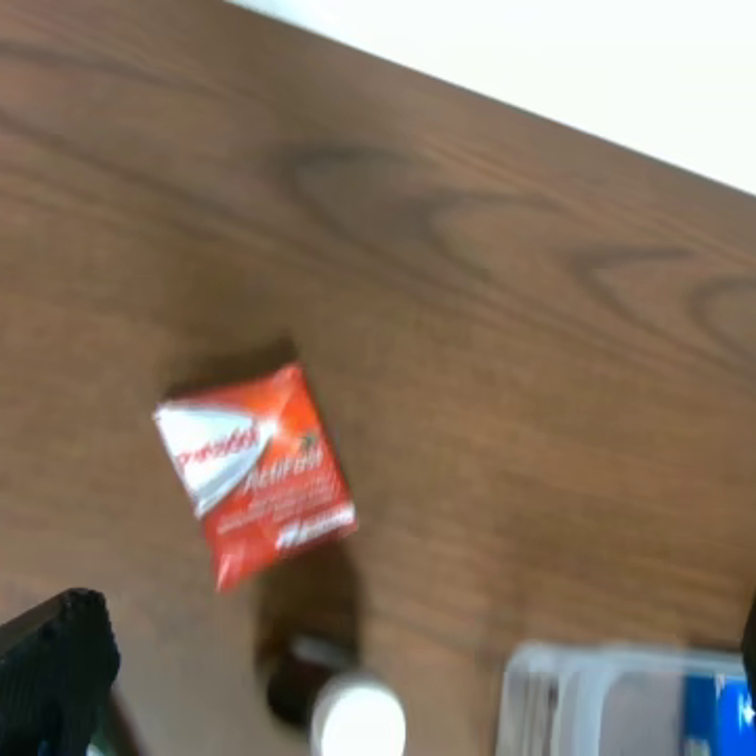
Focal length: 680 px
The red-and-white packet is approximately 7 centimeters in width.
